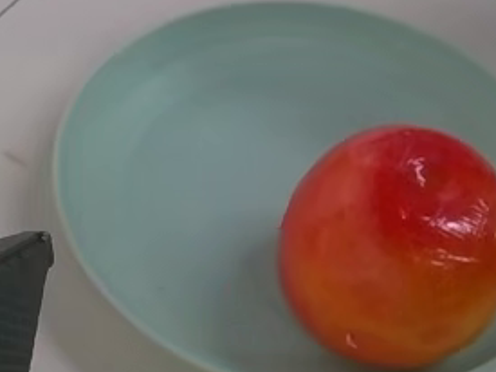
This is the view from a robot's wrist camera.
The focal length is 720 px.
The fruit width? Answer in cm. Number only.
7
